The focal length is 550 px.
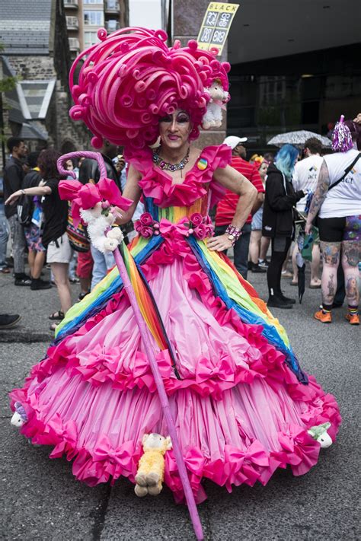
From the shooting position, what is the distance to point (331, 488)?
2691 mm

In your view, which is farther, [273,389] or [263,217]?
[263,217]

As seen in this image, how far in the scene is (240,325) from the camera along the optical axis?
2.79m

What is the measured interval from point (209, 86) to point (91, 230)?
1.08 metres

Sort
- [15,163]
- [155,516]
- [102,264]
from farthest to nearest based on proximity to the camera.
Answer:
[15,163] → [102,264] → [155,516]

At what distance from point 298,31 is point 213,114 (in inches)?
551

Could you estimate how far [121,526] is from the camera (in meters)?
2.37

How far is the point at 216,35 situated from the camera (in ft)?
21.3

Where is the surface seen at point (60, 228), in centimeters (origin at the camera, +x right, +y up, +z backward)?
(-127, 44, -579)

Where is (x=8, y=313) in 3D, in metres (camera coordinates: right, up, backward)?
(-1.86, -0.47, -5.94)

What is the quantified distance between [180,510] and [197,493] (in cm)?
13

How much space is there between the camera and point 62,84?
103ft

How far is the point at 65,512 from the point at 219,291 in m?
1.30

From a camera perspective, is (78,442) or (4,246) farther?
(4,246)

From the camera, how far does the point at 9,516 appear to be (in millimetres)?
2457

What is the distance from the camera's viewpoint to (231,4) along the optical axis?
262 inches

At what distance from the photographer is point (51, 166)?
6.06m

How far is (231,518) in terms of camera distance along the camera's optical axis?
2.43 meters

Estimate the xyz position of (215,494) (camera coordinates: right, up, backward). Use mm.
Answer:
(165, -1073, -2613)

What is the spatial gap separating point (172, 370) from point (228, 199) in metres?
4.00

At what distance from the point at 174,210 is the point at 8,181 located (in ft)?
19.1

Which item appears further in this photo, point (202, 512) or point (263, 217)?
point (263, 217)

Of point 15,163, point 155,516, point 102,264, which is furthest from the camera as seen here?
point 15,163
